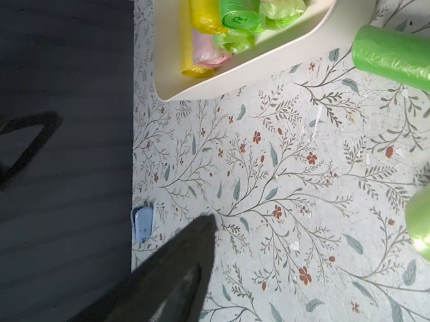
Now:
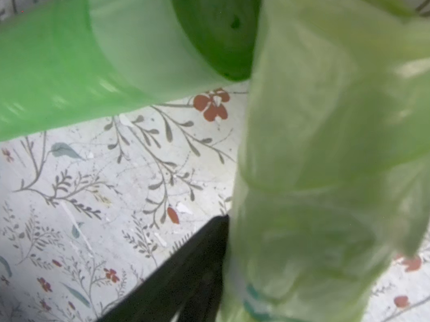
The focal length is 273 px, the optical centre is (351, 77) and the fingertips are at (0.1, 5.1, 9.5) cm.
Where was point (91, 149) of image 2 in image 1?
[369, 93]
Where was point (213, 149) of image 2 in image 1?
out of view
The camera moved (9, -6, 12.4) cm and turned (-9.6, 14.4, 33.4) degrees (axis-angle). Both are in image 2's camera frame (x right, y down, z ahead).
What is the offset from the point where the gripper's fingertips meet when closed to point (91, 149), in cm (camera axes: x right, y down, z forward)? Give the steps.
In image 1: (369, 93)
Lens distortion: small
Without the rotation = (369, 93) rotated by (9.6, -14.4, -33.4) degrees = (296, 56)
Parallax in x = 296 - 91 = 205 px
Pixels from centre = 296 - 351 = -55 px
Depth = (focal length * move right - pixels from centre * move ahead) / parallax = (273 * 9 - (-55) * 12.4) / 205 = (2457 - (-682)) / 205 = 3139 / 205 = 15.3 cm
Right of the camera ~ -14.6 cm
Down from the camera ~ 3.8 cm
Offset = (right, down, depth) - fingertips = (-14.6, 3.8, 15.3) - (0.1, 5.1, 9.5) = (-14.7, -1.3, 5.8) cm
Between the fingers? no
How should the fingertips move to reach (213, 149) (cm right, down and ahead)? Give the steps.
In image 1: out of view, so can't triangulate
Depth by eye ~ 12.7 cm
Right of the camera ~ -6.4 cm
Down from the camera ~ 3.1 cm
Offset = (right, down, depth) - fingertips = (-6.4, 3.1, 12.7) - (0.1, 5.1, 9.5) = (-6.5, -2.0, 3.2) cm
Between the fingers? no
